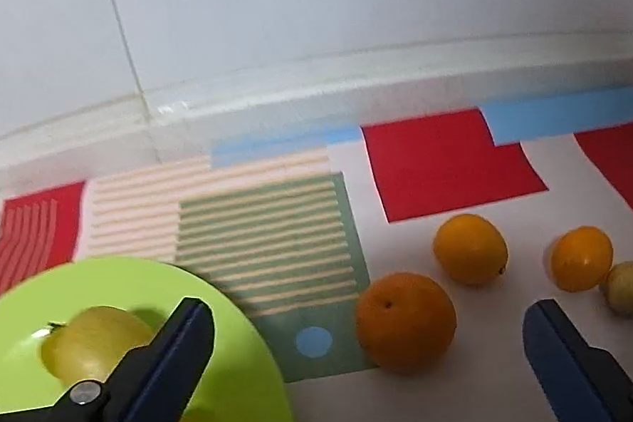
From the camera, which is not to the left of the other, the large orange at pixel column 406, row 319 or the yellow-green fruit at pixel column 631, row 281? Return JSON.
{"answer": "the yellow-green fruit"}
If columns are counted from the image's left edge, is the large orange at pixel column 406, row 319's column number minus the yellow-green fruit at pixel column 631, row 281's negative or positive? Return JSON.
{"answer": "negative"}
